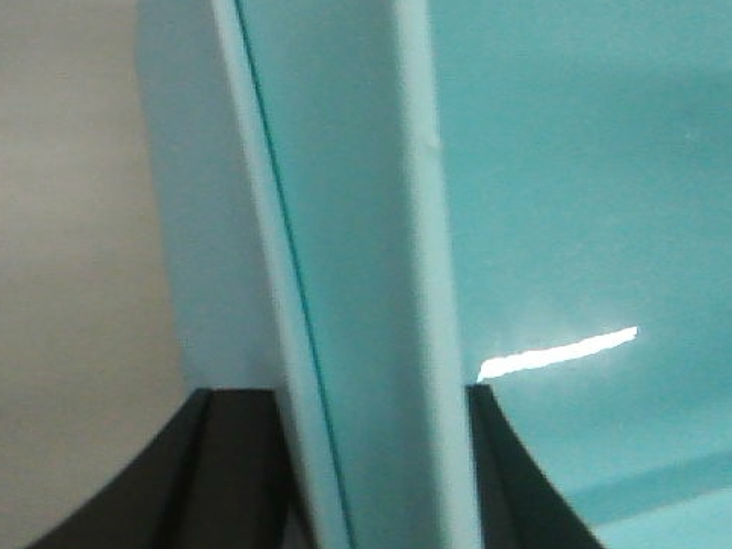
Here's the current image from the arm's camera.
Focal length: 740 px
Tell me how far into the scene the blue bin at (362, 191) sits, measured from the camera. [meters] 0.084 m
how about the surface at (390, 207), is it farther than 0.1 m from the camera No
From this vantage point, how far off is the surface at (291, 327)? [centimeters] 10.0 cm
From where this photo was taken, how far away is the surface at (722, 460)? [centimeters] 23.9 cm
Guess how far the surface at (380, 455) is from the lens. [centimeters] 8.6 cm
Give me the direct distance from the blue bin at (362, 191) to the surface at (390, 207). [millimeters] 7 mm
